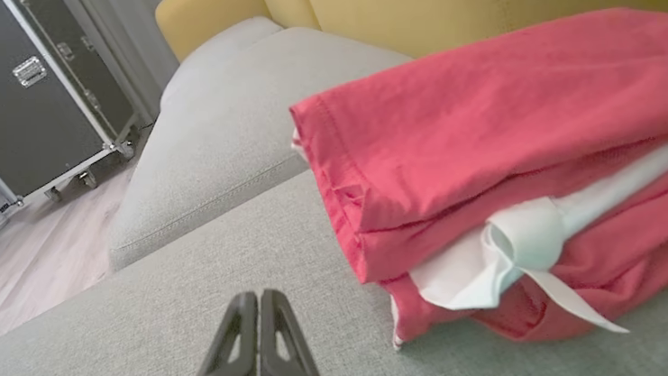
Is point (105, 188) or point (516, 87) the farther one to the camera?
point (105, 188)

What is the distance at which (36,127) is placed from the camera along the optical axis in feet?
7.61

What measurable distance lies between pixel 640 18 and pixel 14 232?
3155 millimetres

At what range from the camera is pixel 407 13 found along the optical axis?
751mm

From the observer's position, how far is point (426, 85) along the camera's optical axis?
245 millimetres

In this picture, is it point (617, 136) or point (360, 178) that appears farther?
point (360, 178)

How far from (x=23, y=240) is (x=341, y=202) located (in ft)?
8.75

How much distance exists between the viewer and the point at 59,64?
227.7 centimetres

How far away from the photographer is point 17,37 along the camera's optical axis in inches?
85.07

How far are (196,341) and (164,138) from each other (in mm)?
730

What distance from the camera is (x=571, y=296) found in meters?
0.16

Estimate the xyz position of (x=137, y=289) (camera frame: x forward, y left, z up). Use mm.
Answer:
(341, 162, -82)

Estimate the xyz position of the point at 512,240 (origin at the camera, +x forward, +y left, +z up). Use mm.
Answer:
(169, -62, -19)

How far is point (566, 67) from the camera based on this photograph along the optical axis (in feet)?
0.77

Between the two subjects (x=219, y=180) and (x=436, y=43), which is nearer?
(x=219, y=180)

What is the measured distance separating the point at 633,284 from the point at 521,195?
49mm

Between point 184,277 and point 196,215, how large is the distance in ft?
0.89

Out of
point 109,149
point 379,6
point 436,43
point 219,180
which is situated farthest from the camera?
point 109,149

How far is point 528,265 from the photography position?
167 millimetres

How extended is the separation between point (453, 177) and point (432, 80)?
0.244ft

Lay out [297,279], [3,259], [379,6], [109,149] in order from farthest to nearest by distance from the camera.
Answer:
[109,149]
[3,259]
[379,6]
[297,279]

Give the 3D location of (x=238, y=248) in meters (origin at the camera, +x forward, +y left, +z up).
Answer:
(0.329, 0.072, -0.045)

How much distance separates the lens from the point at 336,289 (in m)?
0.24
